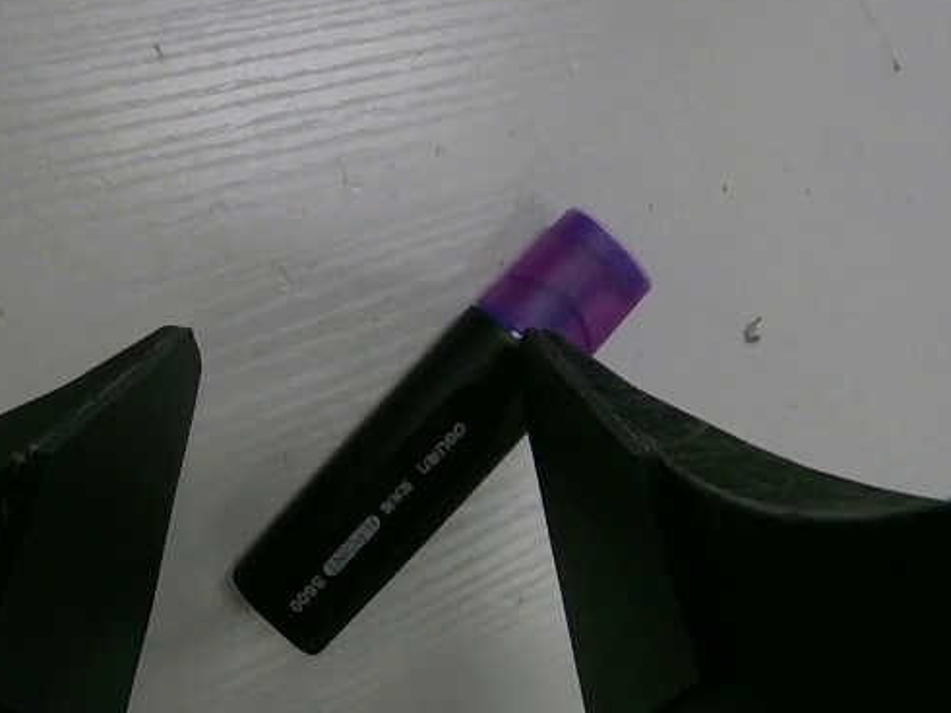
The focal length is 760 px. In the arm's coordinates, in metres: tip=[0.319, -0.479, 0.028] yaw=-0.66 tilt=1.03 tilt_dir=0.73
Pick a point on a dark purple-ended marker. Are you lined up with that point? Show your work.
Dark purple-ended marker: at (390, 502)
Spot straight below the gripper: (342, 343)
Gap right in the image: about 0.007 m
Gap up in the image: about -0.031 m
Image right, in the arm's axes = (cos(yaw), sin(yaw)) = (cos(-0.66), sin(-0.66)) = (0.790, -0.613)
Image up, in the arm's axes = (-sin(yaw), cos(yaw)) = (0.613, 0.790)
Move = gap right * image right + gap up * image up = 0.007 * (0.790, -0.613) + (-0.031) * (0.613, 0.790) = (-0.013, -0.029) m
Goal = tip + move = (0.319, -0.479) + (-0.013, -0.029) = (0.306, -0.508) m
Distance to move = sqrt((-0.013)^2 + (-0.029)^2) = 0.032 m
Lined up (within 0.02 m)? 0.032 >= 0.02, so no
